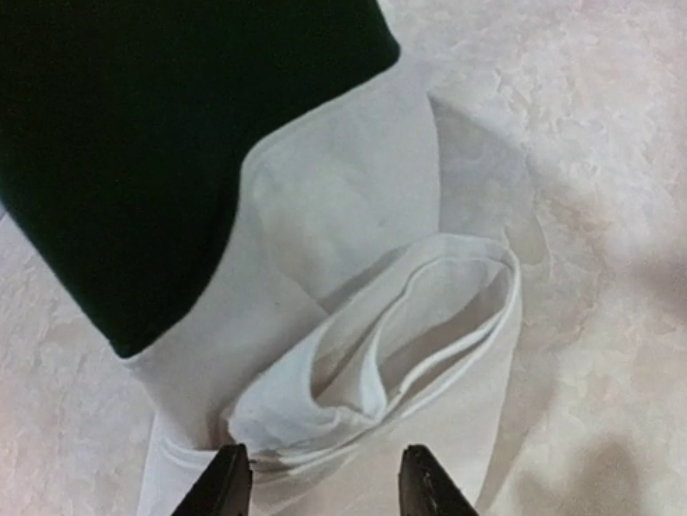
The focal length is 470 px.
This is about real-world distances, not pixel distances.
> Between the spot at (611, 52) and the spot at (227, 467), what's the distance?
40.9 cm
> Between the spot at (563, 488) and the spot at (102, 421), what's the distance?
30.5 cm
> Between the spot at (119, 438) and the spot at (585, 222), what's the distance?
34.8 cm
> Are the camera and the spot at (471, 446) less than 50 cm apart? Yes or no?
Yes
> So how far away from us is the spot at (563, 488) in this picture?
21.6 cm
